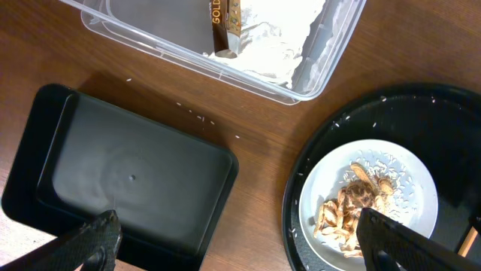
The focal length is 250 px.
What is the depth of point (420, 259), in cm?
6.4
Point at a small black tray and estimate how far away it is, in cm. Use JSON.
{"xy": [102, 160], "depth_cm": 34.7}
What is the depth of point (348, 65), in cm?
34.0
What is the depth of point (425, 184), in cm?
32.8
